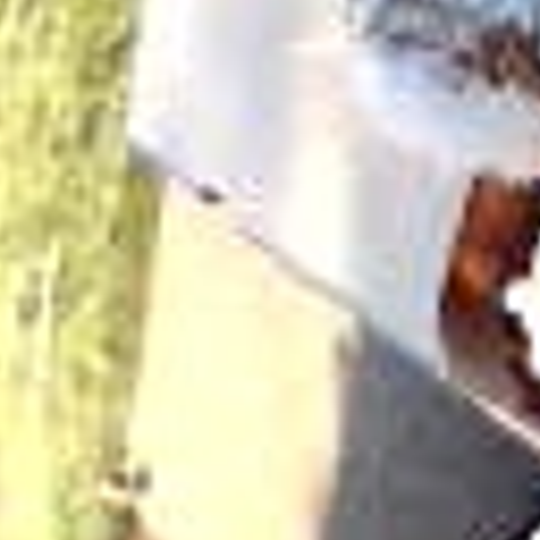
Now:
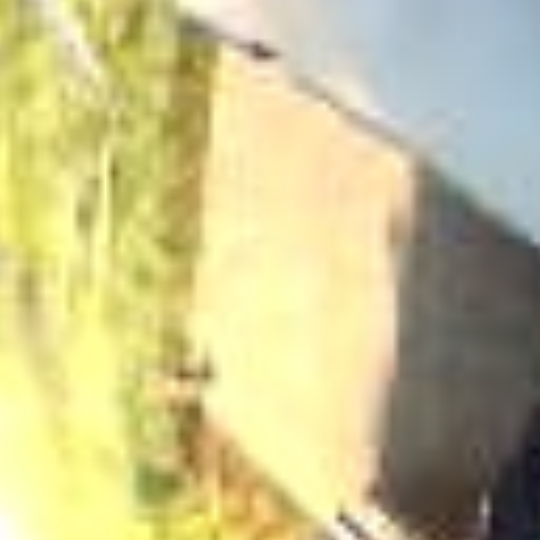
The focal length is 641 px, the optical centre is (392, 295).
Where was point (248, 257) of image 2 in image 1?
[191, 369]
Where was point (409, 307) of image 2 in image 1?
[350, 433]
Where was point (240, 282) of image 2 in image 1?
[181, 394]
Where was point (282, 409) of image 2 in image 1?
[219, 524]
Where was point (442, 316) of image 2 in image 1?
[383, 443]
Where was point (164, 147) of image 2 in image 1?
[112, 251]
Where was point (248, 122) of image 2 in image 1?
[195, 242]
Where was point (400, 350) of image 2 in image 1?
[340, 475]
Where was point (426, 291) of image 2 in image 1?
[367, 417]
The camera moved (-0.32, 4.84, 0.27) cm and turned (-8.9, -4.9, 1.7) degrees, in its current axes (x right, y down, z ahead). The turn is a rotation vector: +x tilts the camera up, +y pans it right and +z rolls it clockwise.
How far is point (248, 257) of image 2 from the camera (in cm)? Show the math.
Same point in image 1: (191, 369)
Lens distortion: too large to triangulate
Estimated depth: about 166.1 cm
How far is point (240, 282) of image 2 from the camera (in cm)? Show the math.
Same point in image 1: (181, 394)
Lens distortion: too large to triangulate
Estimated depth: about 173.5 cm
